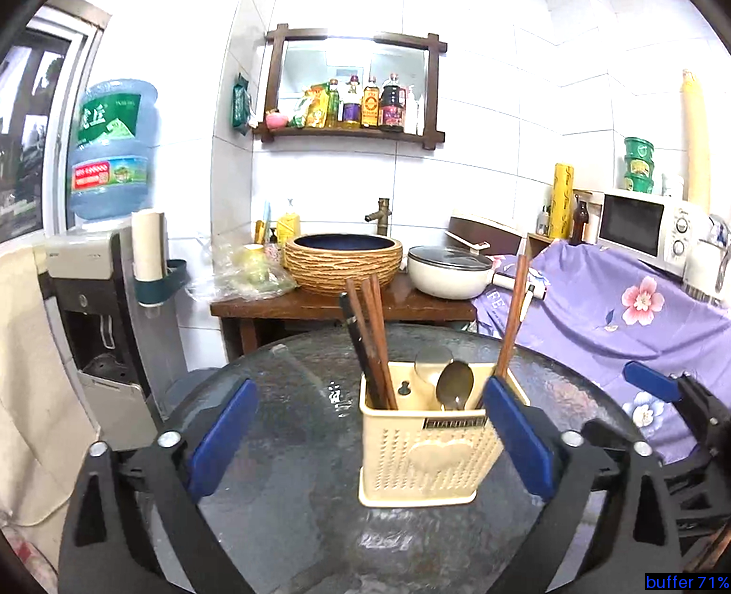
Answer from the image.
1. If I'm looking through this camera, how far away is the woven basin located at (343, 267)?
79.2 centimetres
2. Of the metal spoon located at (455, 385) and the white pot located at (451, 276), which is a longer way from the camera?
the white pot
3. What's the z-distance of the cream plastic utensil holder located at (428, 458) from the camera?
22.1 centimetres
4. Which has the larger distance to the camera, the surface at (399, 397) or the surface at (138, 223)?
the surface at (138, 223)
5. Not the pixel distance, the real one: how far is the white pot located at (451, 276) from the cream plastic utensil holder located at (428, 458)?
65.3 centimetres
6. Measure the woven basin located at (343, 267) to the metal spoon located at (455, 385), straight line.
60.3 centimetres
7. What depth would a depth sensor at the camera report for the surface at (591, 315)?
71.9 centimetres
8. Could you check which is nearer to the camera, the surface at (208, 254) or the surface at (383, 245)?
the surface at (208, 254)
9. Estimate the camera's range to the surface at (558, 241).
102.3 centimetres
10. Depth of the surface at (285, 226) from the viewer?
107.4 centimetres
